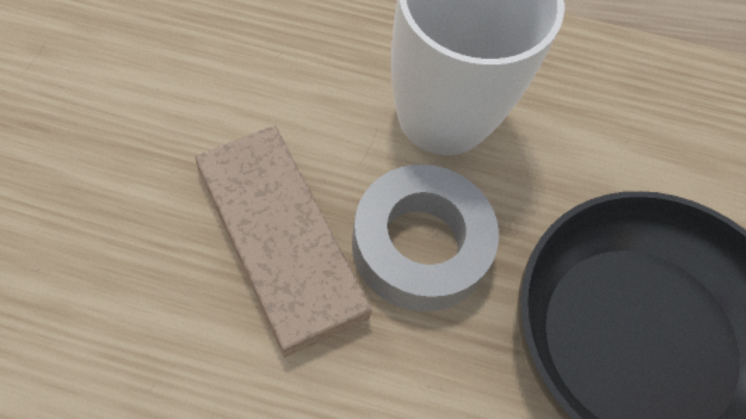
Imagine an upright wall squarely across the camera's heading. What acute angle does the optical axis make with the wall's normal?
64°
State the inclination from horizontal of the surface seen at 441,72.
89°
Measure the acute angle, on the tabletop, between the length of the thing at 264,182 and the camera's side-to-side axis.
63°
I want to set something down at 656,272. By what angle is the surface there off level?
0°
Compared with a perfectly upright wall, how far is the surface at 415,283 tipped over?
90°
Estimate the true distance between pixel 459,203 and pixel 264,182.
3 inches
